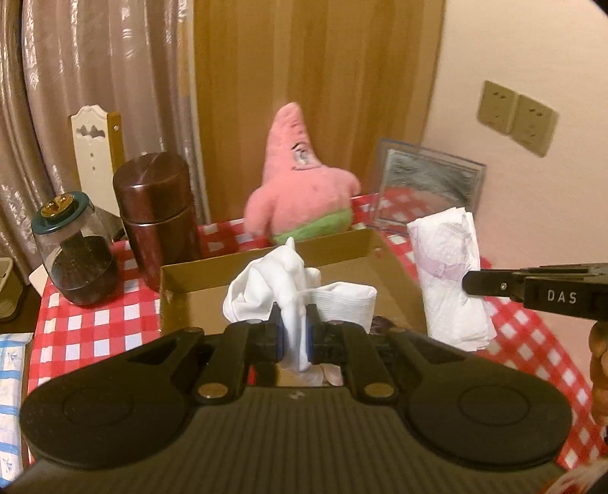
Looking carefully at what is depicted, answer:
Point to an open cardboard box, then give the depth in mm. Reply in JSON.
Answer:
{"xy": [198, 277], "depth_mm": 397}

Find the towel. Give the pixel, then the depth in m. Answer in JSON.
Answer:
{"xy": [445, 274], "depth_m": 0.199}

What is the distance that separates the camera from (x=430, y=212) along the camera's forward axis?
0.504 m

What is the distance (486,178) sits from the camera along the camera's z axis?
0.468 m

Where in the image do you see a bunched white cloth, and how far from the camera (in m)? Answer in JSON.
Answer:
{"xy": [289, 296], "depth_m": 0.126}

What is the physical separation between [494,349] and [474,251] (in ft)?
0.895

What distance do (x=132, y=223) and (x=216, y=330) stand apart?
18.5 cm

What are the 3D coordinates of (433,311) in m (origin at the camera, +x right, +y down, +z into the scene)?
(0.110, 0.057, 0.204)

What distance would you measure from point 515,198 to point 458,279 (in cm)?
37.3

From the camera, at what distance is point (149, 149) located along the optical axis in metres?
1.122

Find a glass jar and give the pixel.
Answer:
[72, 255]

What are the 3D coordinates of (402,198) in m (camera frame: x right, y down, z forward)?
(0.201, -0.079, 0.507)

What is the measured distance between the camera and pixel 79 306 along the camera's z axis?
0.358 meters

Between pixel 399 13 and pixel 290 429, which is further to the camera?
pixel 399 13

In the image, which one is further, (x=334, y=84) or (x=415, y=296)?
(x=334, y=84)

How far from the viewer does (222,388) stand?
0.061 meters

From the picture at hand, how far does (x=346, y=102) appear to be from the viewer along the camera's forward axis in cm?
48.6

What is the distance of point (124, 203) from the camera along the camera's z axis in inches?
12.32

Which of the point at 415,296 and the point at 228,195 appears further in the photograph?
the point at 228,195

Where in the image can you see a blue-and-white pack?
[10,380]

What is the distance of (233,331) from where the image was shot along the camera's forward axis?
92mm

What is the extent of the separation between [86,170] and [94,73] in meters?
0.452

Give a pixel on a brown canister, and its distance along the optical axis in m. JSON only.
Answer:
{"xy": [156, 205], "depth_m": 0.326}
